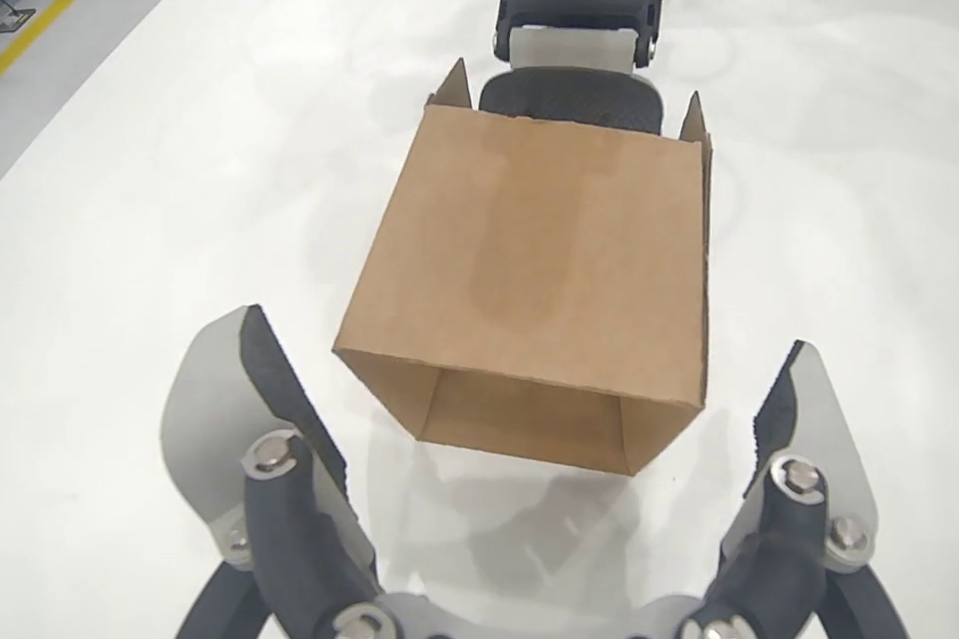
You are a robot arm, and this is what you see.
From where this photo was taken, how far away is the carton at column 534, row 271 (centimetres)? 11.5
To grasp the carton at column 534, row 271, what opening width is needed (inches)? 3.2
